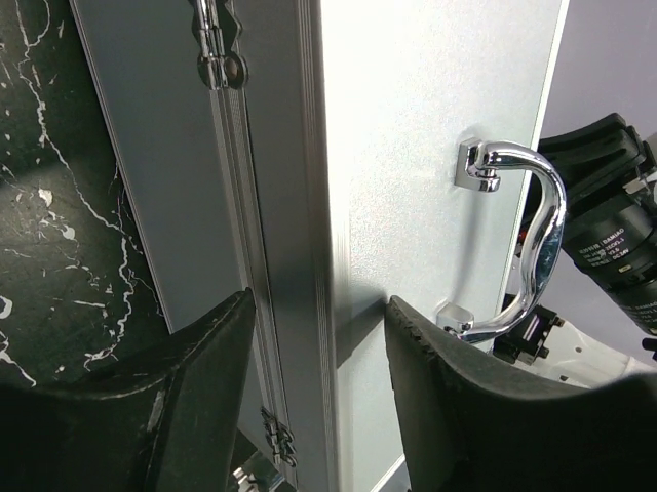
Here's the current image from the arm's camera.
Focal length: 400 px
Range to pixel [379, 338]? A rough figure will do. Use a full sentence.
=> In camera coordinates, pixel [379, 338] has a depth of 0.15 m.
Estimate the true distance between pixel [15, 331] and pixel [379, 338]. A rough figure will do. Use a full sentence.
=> From pixel [15, 331] to pixel [379, 338] it is 0.19 m.
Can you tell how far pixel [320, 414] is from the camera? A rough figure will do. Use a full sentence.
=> The camera is separated from pixel [320, 414] by 0.15 m.
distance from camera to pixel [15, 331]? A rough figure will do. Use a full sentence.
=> The estimated depth of pixel [15, 331] from the camera is 0.21 m.
